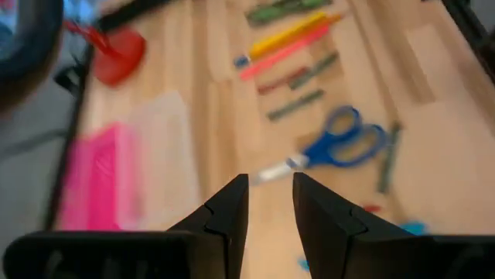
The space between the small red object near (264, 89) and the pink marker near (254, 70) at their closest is 3 centimetres.
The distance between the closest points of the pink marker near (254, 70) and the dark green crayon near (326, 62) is 4 centimetres.
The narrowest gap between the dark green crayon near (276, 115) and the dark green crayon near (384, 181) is 10 centimetres.
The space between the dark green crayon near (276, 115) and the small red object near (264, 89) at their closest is 4 centimetres.
